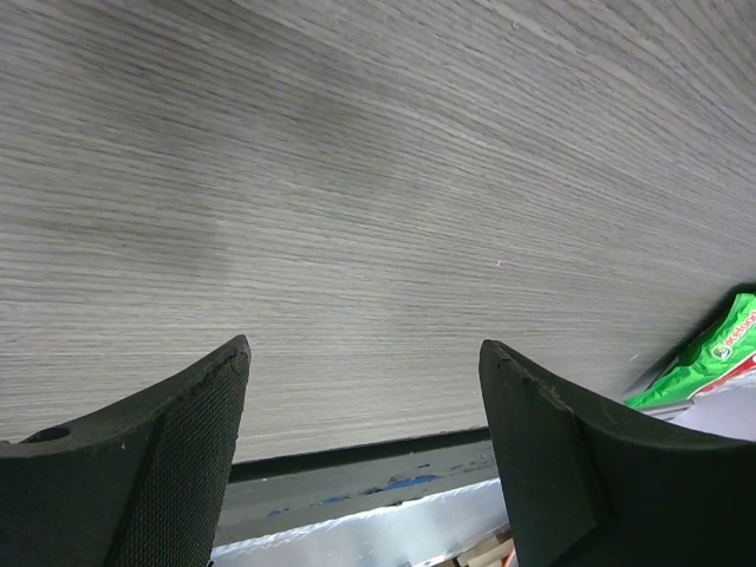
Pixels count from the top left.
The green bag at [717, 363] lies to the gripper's right.
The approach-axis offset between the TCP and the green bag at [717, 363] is 137 millimeters.
